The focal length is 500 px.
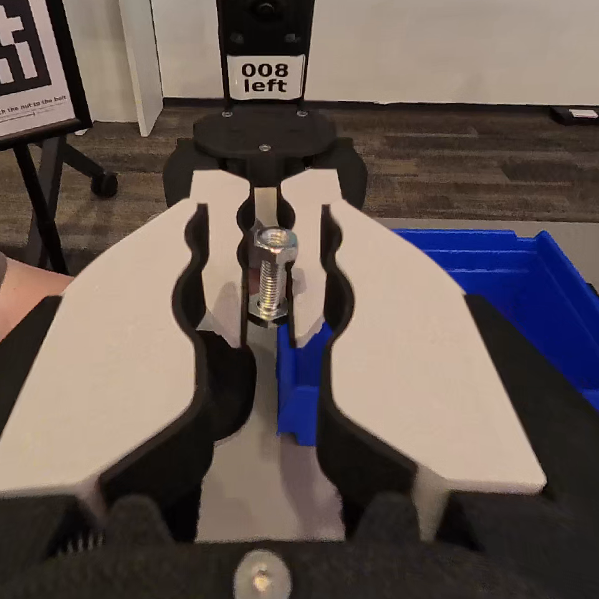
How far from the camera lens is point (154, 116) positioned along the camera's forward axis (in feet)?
8.82

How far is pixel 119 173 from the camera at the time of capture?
7.398 ft

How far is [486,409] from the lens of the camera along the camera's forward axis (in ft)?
0.25

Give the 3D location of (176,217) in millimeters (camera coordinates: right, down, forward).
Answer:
(-30, -21, 115)

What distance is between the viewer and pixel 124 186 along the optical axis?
217.5 cm

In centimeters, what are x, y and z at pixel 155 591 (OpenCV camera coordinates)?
(-1.5, 2.8, 5.3)

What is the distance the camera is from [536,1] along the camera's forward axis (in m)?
2.48

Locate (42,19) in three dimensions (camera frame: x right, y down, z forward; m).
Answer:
(-0.411, -0.450, 0.715)

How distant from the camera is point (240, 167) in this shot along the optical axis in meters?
0.23

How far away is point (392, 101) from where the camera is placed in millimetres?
2847

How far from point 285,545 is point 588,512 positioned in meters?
0.04

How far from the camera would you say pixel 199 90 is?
2790mm

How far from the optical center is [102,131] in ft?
8.50
